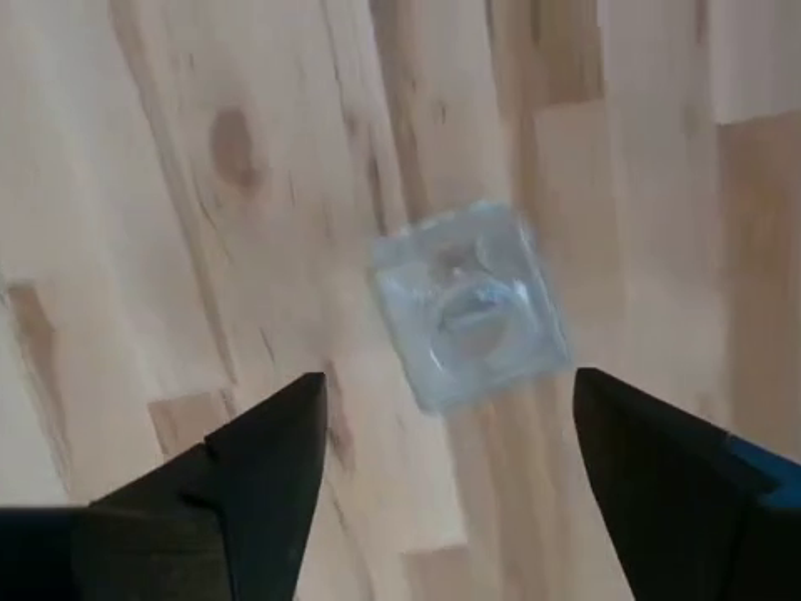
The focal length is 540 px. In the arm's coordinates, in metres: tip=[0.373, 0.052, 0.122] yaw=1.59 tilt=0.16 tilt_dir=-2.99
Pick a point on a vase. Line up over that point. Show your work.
Vase: at (469, 304)
Spot straight below the gripper: (431, 285)
Gap right in the picture ≈ 0.017 m
Gap up in the picture ≈ -0.008 m
Picture right, in the arm's axes = (cos(yaw), sin(yaw)) = (cos(1.59), sin(1.59)) = (-0.019, 1.000)
Picture up, in the arm's axes = (-sin(yaw), cos(yaw)) = (-1.000, -0.019)
Move = gap right · picture right + gap up · picture up = 0.017 · (-0.019, 1.000) + (-0.008) · (-1.000, -0.019) = (0.008, 0.017) m
New position = tip + move = (0.373, 0.052) + (0.008, 0.017) = (0.381, 0.069) m
Distance to move = √(0.008² + 0.017²) = 0.019 m
Lined up before the move (within 0.02 m)? 0.019 < 0.02, so yes
